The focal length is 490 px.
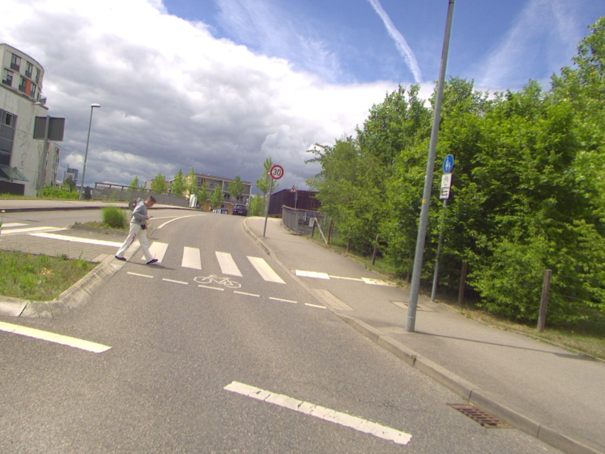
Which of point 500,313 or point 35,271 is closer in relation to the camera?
point 35,271

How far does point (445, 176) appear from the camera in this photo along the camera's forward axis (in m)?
11.9

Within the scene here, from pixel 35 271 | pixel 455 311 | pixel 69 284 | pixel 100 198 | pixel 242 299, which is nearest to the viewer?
pixel 69 284

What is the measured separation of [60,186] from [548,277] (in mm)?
73219

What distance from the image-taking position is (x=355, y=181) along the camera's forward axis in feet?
68.3

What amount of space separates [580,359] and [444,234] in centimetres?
421

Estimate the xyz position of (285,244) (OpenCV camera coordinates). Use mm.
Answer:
(-694, 652, 19099)

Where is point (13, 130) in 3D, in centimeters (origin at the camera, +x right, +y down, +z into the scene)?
(-2762, -892, 4362)

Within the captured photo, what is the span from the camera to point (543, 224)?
389 inches

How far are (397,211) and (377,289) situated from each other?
90.3 inches

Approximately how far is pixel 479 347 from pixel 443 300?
460 centimetres

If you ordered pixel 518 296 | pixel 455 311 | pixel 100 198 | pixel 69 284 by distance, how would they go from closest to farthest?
pixel 69 284 < pixel 518 296 < pixel 455 311 < pixel 100 198

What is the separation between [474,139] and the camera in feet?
38.2

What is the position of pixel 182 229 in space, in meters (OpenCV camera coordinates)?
(-5.27, 0.10, 20.92)

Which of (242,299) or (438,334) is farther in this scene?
(242,299)

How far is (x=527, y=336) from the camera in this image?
8.62 metres

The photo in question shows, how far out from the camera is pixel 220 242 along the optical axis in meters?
17.8

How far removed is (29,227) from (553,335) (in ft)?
46.8

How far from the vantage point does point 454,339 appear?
7.41 metres

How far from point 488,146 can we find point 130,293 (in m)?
8.10

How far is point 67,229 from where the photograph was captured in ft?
49.4

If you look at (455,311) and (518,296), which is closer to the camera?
(518,296)

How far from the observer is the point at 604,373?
21.4ft
